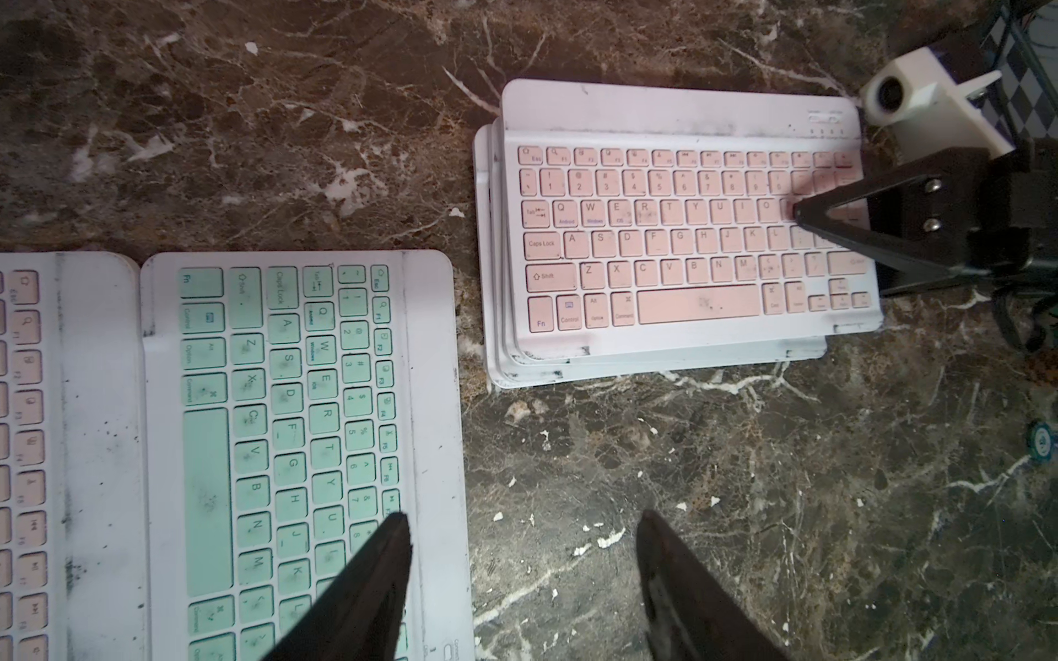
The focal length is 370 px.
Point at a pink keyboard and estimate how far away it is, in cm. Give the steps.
Location: (663, 235)
Edges: (687, 150), (699, 320)
Size in the image = √((699 - 687)² + (320 - 150)²) = 170 px
Physical size ≈ 10.2 cm
Distance from the camera = focal length · physical size / size in the image = 370 · 10.2 / 170 = 22.2 cm
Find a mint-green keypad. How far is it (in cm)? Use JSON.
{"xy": [248, 379], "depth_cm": 19.0}
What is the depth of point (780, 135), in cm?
25.6
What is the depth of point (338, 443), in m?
0.200
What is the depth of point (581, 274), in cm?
21.7
